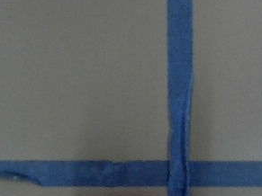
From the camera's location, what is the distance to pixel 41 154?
15.6 cm

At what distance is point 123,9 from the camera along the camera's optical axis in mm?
163

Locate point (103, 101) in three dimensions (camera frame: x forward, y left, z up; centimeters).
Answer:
(16.0, 1.1, -0.2)

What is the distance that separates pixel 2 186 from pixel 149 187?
2.21 inches

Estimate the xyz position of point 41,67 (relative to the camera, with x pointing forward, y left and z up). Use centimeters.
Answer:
(15.8, 3.4, 1.2)

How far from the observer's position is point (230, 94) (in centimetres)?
16.7

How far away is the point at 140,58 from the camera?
163 millimetres

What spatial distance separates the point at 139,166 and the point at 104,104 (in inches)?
1.08

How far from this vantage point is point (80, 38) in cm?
16.0

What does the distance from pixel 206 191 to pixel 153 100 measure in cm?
4.1

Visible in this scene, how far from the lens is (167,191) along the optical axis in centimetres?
16.2

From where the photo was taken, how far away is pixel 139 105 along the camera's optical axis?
16.2 centimetres

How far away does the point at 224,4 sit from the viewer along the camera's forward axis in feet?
0.56
